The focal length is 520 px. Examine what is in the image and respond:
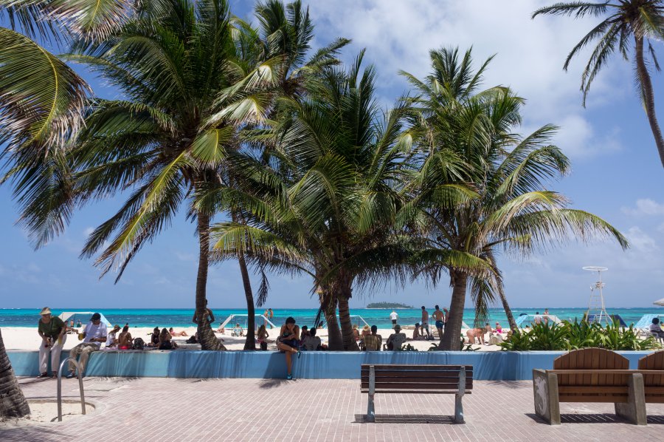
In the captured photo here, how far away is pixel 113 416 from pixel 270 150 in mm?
7781

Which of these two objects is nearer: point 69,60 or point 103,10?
point 103,10

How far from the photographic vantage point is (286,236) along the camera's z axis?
12039 millimetres

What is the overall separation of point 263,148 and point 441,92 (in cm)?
674

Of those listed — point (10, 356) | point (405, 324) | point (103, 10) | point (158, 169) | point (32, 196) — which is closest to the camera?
point (103, 10)

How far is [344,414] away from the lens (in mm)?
7238

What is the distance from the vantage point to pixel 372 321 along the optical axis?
6525 cm

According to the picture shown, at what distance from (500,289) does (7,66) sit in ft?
34.3

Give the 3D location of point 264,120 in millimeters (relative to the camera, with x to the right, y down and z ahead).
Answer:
(-1439, -2130, 11047)

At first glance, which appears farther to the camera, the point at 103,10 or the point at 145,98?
the point at 145,98

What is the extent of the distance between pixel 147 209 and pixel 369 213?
438cm

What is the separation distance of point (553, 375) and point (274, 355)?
5.34m

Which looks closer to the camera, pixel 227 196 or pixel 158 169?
pixel 227 196

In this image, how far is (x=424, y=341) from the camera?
69.2 ft

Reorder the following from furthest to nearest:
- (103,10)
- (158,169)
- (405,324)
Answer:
(405,324)
(158,169)
(103,10)

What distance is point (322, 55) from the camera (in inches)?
745

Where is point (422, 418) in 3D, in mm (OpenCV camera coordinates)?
(1223, 2670, 7012)

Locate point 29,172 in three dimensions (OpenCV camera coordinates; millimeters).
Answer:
(-4727, -756, 8109)

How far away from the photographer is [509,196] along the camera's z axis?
11.8m

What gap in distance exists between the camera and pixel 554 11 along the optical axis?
16.9m

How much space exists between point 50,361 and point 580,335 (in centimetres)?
1092

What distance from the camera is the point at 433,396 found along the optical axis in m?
8.72

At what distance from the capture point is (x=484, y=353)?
10.2 m
